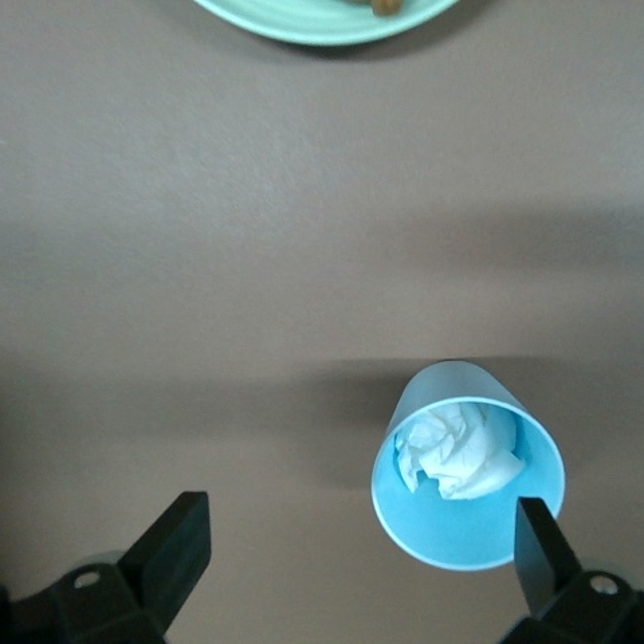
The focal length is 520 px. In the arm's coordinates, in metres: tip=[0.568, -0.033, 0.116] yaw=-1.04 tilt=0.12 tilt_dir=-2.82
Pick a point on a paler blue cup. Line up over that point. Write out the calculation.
Paler blue cup: at (455, 535)
Going straight down, the gripper lands at: (382, 395)
Gap right in the picture ≈ 0.034 m
Gap up in the picture ≈ -0.042 m
Picture right, in the arm's axes = (cos(yaw), sin(yaw)) = (cos(-1.04), sin(-1.04)) = (0.506, -0.862)
Picture up, in the arm's axes = (-sin(yaw), cos(yaw)) = (0.862, 0.506)
Move = gap right · picture right + gap up · picture up = 0.034 · (0.506, -0.862) + (-0.042) · (0.862, 0.506) = (-0.019, -0.051) m
Target = tip + move = (0.568, -0.033) + (-0.019, -0.051) = (0.549, -0.084) m
Length of the move = √((-0.019)² + (-0.051)²) = 0.054 m
Lined up before the move (within 0.02 m)? 0.054 ≥ 0.02, so no
